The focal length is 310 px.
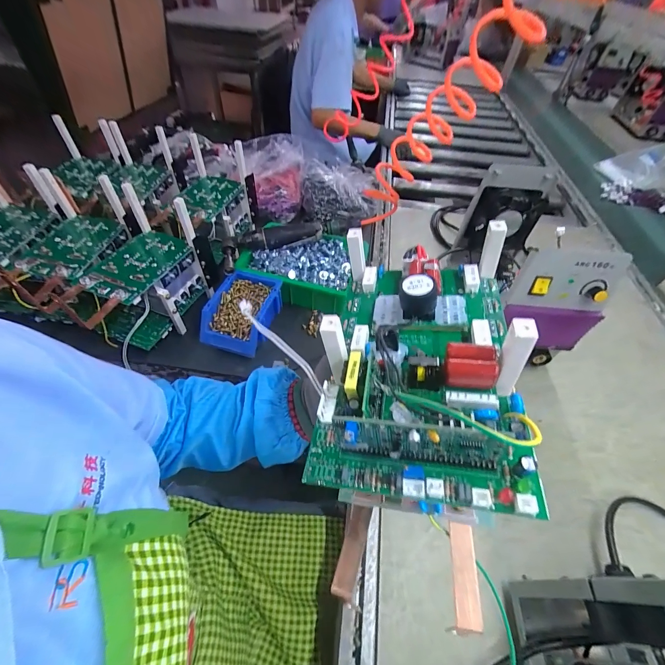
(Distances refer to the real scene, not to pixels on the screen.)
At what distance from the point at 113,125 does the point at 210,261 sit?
42.2 centimetres

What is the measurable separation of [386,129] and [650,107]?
136.0cm

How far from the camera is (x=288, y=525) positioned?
0.500 m

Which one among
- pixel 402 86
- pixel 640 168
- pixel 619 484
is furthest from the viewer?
pixel 402 86

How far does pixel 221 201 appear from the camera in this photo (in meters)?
0.649

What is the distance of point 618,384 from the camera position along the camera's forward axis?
0.570 m

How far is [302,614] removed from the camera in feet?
1.411

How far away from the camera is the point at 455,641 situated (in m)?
0.356

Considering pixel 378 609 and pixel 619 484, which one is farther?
pixel 619 484

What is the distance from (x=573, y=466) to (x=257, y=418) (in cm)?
49.1

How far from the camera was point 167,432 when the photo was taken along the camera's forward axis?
347 mm

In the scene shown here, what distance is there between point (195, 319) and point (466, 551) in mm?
556

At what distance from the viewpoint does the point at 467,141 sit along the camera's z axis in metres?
1.250

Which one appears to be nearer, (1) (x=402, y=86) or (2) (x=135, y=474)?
(2) (x=135, y=474)

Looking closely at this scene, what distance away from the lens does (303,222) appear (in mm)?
654

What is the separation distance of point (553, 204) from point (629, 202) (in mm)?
227

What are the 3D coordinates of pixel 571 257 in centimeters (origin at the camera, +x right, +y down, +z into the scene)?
(33.6, -10.5, 44.1)

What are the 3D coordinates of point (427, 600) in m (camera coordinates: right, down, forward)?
(0.114, 0.323, 0.379)

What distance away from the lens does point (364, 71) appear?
4.491 feet

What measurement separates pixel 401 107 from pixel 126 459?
1.883 meters

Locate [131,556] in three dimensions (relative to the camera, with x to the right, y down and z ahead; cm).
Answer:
(-13.6, 15.2, 21.3)

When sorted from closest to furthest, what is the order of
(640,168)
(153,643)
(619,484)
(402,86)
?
(153,643) < (619,484) < (640,168) < (402,86)

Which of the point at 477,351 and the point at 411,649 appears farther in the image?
the point at 411,649
